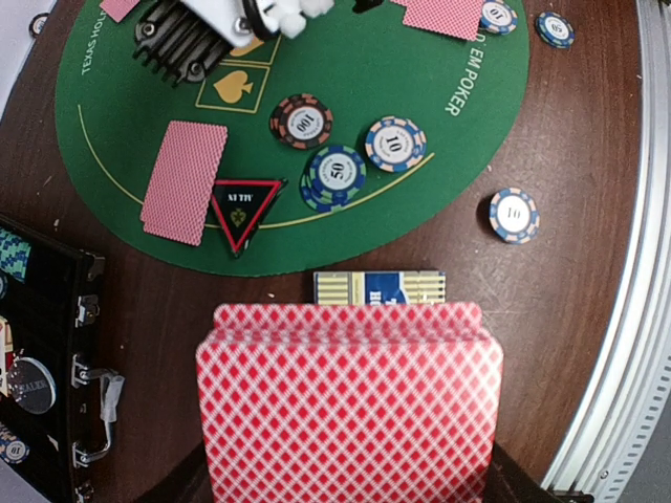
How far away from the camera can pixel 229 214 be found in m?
0.25

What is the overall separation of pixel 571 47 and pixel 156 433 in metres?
0.54

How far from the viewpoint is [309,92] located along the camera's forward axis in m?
0.25

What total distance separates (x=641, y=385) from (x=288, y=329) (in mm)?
370

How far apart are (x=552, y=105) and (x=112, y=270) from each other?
41.1cm

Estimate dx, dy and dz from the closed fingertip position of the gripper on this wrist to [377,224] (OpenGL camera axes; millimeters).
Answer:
(23, 80, -162)

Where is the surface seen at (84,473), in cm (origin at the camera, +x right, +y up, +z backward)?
(-26.3, -21.3, -24.5)

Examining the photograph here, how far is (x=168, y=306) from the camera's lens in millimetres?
264

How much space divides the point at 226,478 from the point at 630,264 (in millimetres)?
346

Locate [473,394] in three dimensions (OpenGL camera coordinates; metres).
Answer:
(0.026, -0.027, -0.066)

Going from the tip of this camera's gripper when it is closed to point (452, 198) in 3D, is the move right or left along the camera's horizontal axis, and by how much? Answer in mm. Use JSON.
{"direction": "right", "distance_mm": 80}

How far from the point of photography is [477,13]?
0.24m

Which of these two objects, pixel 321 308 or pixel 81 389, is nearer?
pixel 321 308

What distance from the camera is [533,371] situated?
257 mm

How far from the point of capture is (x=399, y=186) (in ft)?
0.83

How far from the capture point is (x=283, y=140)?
0.823 feet

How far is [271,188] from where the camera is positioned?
246 millimetres

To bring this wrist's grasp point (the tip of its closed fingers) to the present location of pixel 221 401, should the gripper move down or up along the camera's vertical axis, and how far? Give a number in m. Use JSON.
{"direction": "up", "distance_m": 0.025}

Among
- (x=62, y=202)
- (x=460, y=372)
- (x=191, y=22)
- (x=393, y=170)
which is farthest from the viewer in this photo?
(x=62, y=202)

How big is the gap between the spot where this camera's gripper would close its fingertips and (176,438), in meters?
0.26

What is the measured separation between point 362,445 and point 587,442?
0.33m

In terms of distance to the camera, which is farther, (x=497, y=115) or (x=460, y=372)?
(x=497, y=115)

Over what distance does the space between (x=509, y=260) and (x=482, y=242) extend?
0.087ft

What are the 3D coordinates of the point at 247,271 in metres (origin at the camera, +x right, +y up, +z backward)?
(-0.073, -0.007, -0.259)

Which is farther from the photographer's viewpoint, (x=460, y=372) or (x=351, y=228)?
(x=351, y=228)

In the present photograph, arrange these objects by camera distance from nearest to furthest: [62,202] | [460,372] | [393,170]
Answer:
[460,372] → [393,170] → [62,202]

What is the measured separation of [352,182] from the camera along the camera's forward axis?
24.5 centimetres
